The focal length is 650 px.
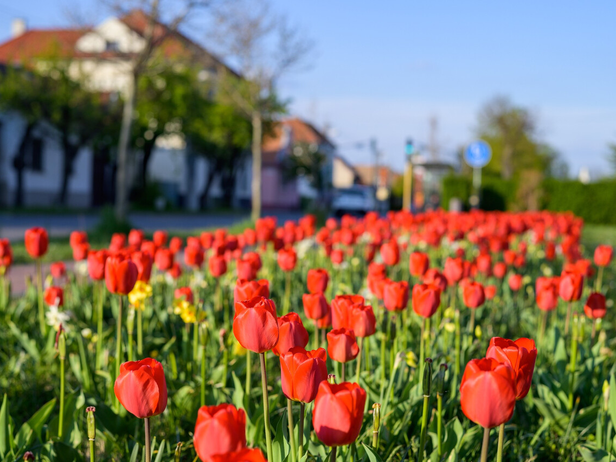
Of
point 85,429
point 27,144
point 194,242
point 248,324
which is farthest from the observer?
point 27,144

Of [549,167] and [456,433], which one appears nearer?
[456,433]

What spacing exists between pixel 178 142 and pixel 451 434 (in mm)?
36887

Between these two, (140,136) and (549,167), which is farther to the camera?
(549,167)

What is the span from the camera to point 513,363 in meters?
1.38

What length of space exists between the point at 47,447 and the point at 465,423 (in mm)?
1422

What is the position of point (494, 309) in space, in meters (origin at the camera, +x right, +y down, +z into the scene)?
(1.25, 0.53, 4.35)

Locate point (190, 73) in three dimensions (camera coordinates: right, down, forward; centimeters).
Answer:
(-531, -710, 2930)

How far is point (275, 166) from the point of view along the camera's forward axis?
51711 millimetres

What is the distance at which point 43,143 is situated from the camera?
2777cm

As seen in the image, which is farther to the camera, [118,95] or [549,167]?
[549,167]

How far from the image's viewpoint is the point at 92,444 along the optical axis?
158 cm

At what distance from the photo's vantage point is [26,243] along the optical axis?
3468 mm

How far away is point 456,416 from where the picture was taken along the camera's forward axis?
2.38 metres

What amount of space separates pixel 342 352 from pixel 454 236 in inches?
187

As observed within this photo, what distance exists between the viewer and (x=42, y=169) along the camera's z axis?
28.1 meters

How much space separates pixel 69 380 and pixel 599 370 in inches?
103

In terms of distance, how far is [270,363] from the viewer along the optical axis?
347 cm

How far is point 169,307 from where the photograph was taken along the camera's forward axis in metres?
3.99

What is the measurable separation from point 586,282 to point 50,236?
10233 mm

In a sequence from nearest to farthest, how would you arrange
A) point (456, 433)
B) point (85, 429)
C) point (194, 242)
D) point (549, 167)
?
point (456, 433) < point (85, 429) < point (194, 242) < point (549, 167)

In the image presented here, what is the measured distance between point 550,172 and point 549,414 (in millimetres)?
73036

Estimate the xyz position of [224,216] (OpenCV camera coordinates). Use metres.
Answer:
(-3.72, -0.64, 28.84)
